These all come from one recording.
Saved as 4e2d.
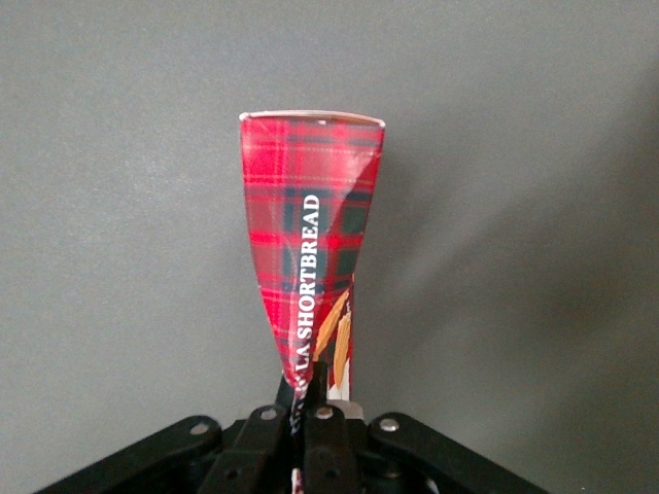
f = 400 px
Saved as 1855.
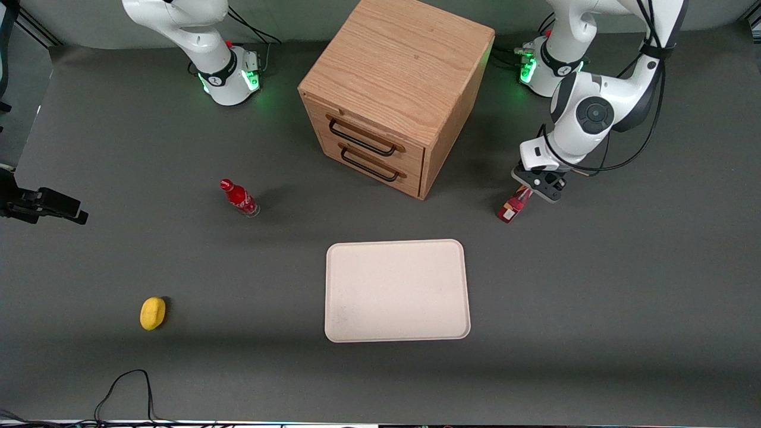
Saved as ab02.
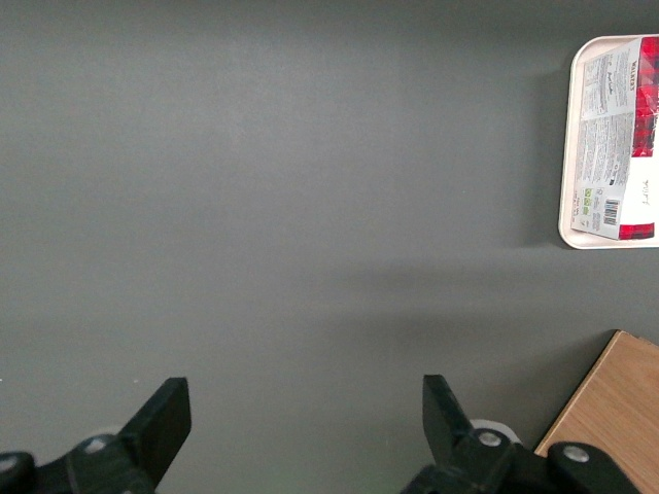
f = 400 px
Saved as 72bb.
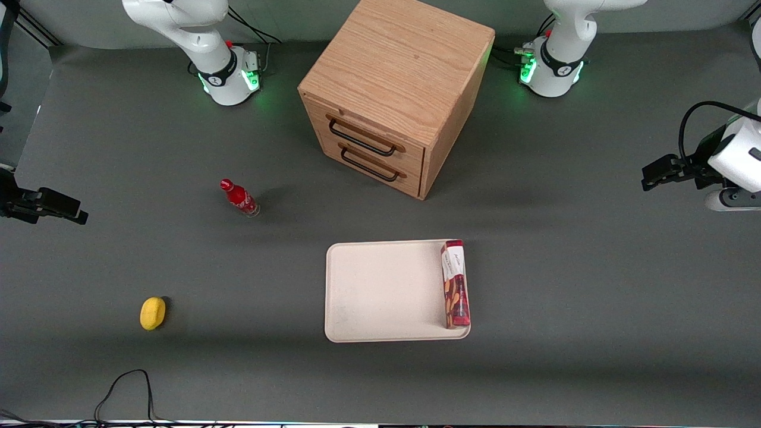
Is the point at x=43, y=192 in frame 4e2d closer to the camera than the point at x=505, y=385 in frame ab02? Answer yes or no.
Yes.
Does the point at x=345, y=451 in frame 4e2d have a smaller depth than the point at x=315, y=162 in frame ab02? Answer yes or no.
Yes.
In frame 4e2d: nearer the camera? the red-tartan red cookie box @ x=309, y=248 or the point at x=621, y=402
The red-tartan red cookie box @ x=309, y=248.
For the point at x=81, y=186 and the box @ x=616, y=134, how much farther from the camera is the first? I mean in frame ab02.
9.2 centimeters.
